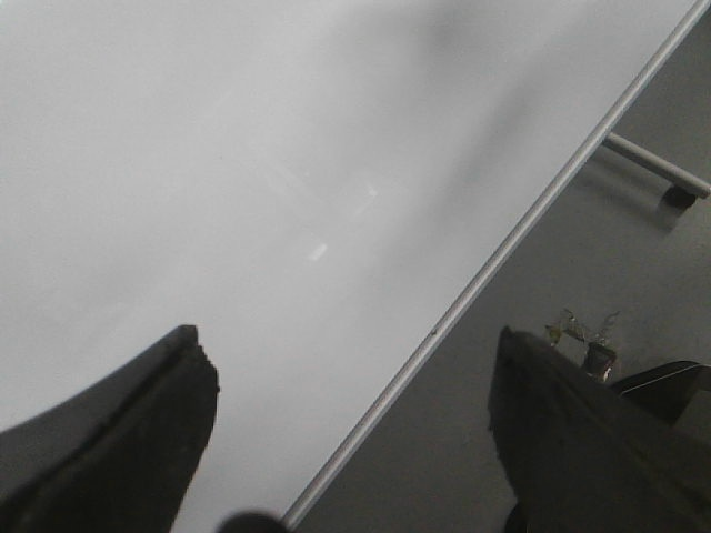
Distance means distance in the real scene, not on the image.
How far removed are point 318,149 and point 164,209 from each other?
0.334ft

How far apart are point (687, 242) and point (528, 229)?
0.830 metres

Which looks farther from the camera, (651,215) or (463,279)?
(651,215)

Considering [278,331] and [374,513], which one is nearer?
[278,331]

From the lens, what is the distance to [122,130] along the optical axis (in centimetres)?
28.2

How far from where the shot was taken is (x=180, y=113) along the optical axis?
0.297 m

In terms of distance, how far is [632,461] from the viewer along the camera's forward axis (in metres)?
0.072

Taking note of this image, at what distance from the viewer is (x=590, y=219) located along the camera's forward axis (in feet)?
3.856

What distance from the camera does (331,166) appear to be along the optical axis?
0.358 metres

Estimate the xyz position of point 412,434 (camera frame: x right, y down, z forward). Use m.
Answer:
(0.110, 0.378, 1.071)

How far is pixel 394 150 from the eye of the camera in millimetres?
382

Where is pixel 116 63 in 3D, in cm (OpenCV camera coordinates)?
(-11.9, -8.8, 27.2)

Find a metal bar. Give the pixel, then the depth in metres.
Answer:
[654, 168], 1.134 metres

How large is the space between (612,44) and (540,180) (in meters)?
0.132

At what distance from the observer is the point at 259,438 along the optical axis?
0.386 metres

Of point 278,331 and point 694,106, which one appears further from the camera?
point 694,106

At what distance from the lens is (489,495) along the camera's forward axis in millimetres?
1012

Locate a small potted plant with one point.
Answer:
(590,339)

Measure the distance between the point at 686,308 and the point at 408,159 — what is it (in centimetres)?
93.7
